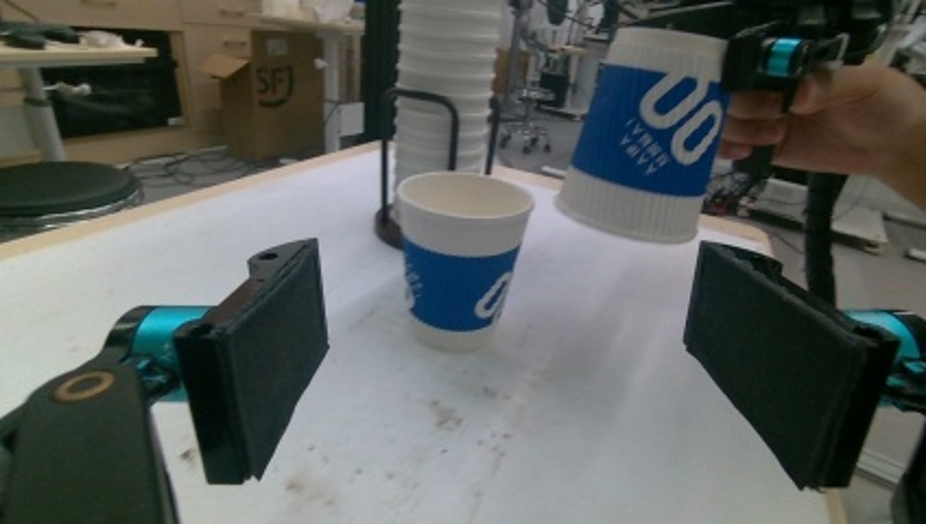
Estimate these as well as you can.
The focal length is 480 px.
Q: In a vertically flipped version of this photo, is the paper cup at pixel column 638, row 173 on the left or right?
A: right
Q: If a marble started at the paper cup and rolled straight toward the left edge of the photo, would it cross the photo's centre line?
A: yes
